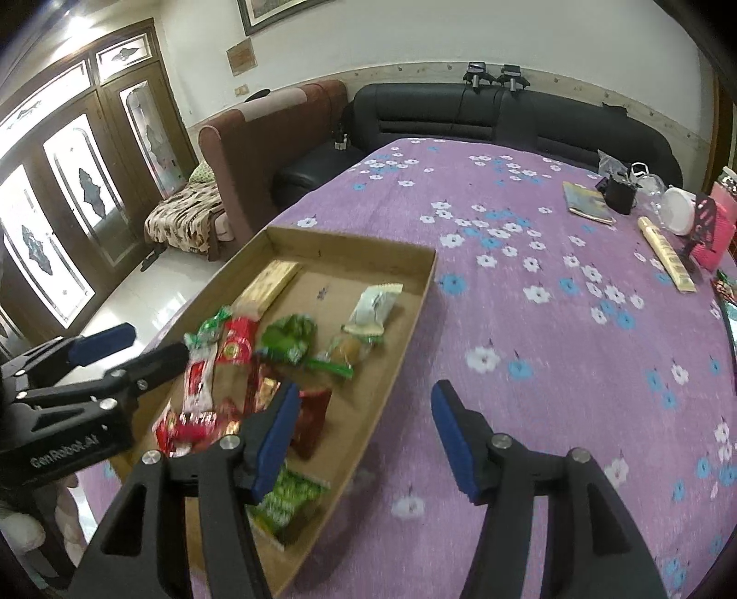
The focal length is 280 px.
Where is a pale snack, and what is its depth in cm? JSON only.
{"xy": [374, 304], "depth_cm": 22.7}
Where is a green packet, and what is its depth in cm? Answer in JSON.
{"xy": [285, 342], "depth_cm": 20.2}
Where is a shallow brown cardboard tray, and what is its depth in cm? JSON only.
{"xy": [339, 265], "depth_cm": 29.5}
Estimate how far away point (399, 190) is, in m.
0.398
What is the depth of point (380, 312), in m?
0.229
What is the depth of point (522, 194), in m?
0.361
